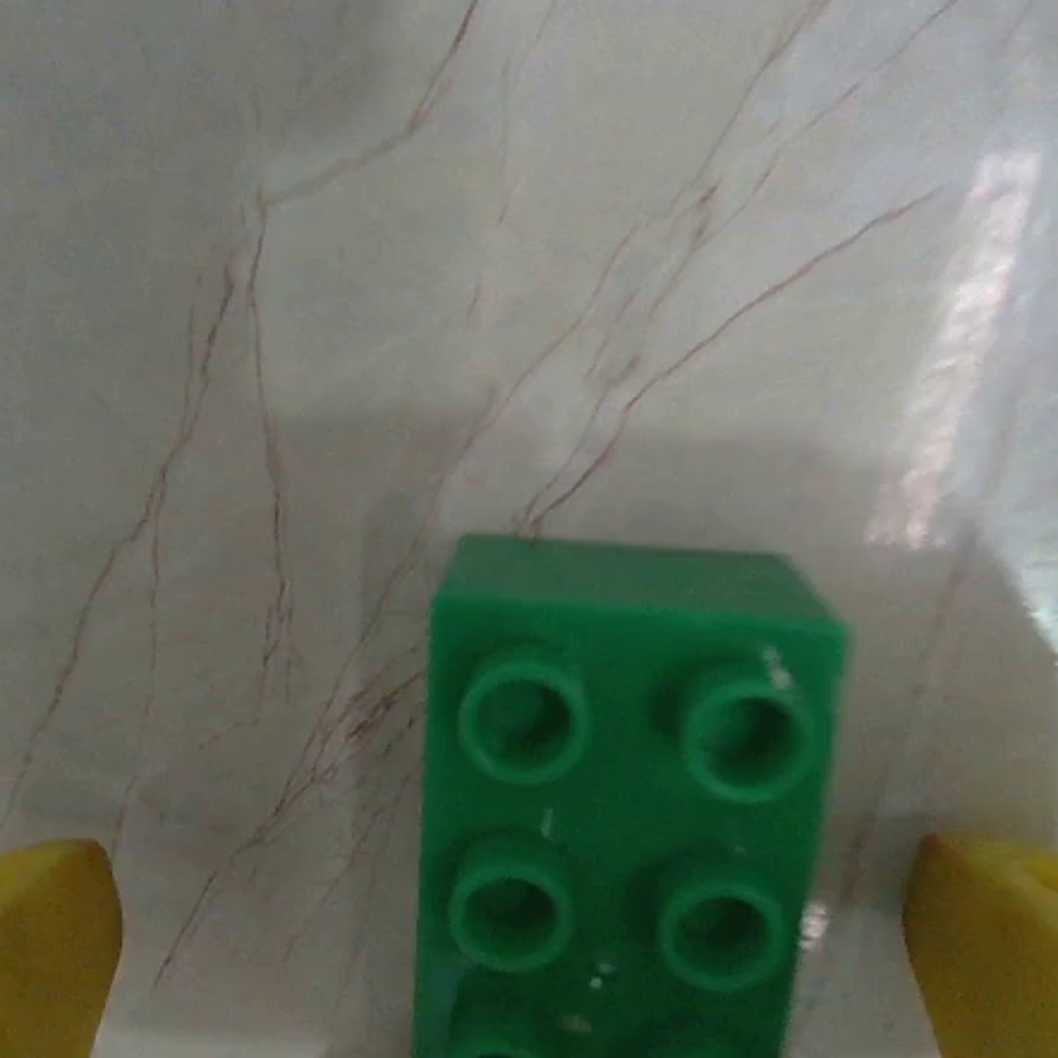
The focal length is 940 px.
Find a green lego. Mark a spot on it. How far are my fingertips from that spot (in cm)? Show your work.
Where the fingertips would meet: pixel (509, 890), depth ≈ 9.3 cm
Green lego: pixel (628, 745), depth ≈ 7.1 cm
Ahead = object depth - fingertip depth = 7.1 - 9.3 = -2.2 cm
Right of the fingertips ≈ 0.9 cm
Down from the fingertips ≈ -1.9 cm
Distance = √(ahead² + right² + down²) = √((-2.2)² + 0.9² + (-1.9)²) = 3.0 cm
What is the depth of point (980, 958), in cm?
8.1
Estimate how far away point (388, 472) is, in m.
0.088
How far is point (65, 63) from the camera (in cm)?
8.1
